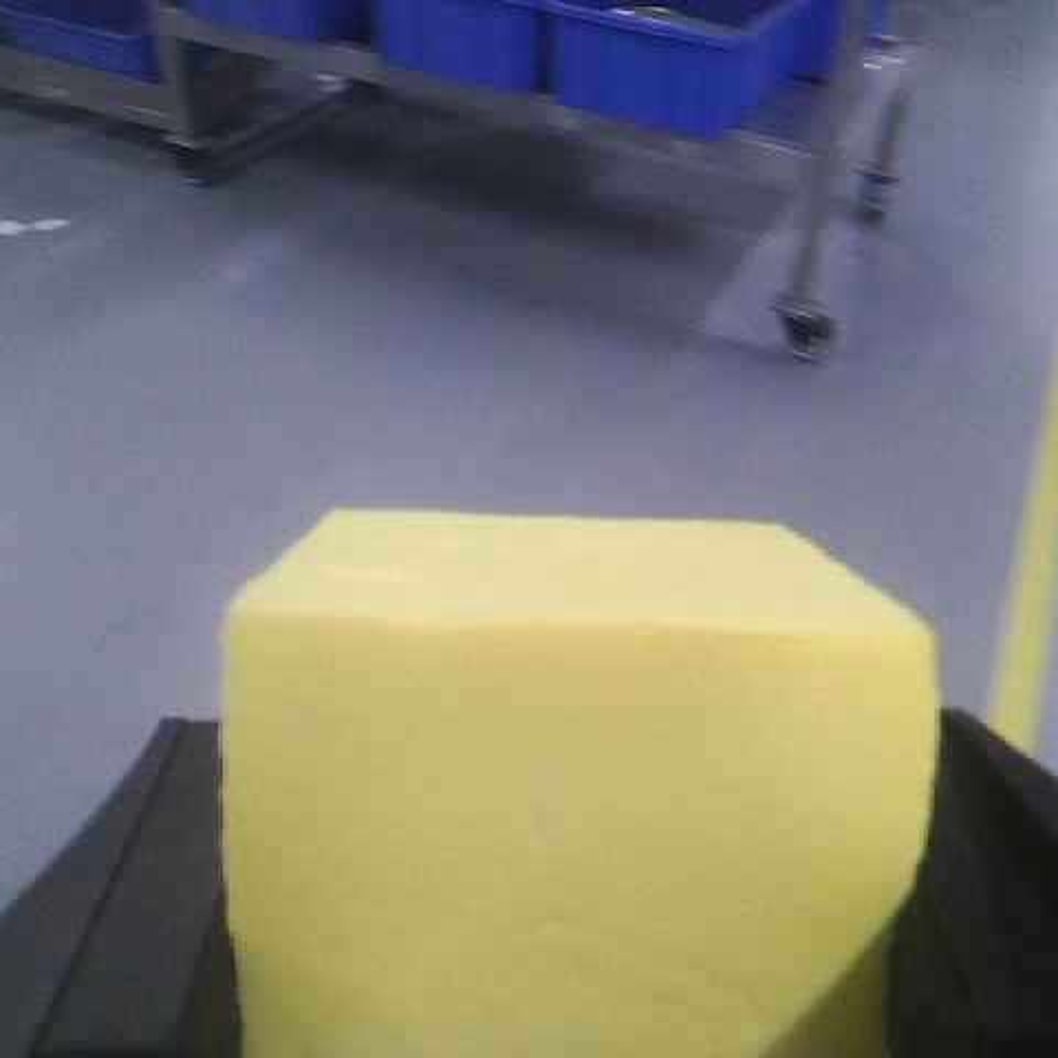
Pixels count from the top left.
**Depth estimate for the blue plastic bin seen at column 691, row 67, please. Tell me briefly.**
Looks like 180.8 centimeters.

